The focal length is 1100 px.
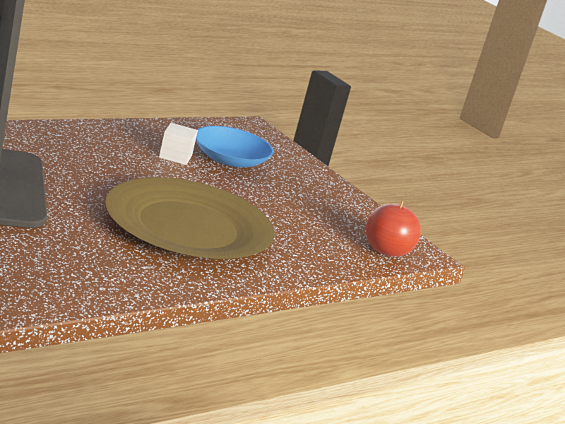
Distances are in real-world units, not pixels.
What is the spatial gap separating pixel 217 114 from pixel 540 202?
121.8 centimetres

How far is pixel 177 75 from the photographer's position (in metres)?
4.282

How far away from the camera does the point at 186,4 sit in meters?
5.264

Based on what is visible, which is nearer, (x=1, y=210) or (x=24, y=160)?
(x=1, y=210)

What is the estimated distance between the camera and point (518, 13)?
4.403 metres

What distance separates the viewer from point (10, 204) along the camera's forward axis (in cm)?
142.4

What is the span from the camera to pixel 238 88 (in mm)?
4324

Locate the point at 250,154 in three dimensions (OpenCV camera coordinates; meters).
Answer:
(-0.053, -0.094, 1.797)

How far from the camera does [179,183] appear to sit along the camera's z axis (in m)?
1.602

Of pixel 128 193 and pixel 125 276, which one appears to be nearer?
pixel 125 276

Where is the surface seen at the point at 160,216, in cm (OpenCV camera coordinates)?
(-16.8, 0.6, 151.4)

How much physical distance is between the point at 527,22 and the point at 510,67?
0.642 feet

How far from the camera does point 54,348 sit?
241.2 centimetres

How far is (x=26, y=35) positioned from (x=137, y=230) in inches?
119.14

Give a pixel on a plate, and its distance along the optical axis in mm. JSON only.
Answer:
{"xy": [190, 218], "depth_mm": 1533}

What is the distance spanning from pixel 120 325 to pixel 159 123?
0.631m

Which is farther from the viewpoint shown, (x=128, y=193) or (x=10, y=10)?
(x=128, y=193)

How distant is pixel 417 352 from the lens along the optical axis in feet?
9.159
